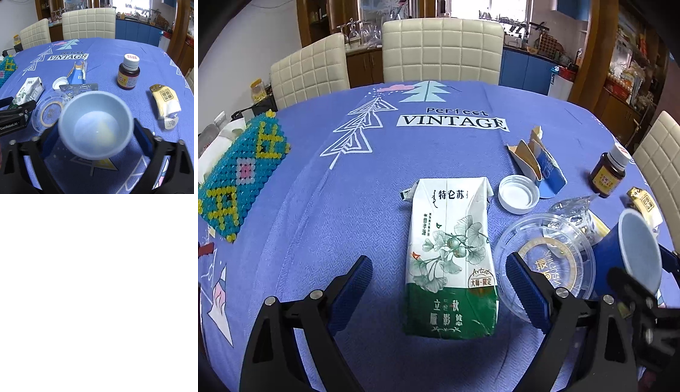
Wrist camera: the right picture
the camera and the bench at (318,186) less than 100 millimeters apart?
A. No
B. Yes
A
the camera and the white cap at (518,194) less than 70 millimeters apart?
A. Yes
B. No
B
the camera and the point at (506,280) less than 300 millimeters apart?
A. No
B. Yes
B
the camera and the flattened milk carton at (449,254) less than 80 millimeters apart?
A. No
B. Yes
A
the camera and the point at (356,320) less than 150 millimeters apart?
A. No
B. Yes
B
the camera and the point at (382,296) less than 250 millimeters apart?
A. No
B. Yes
B
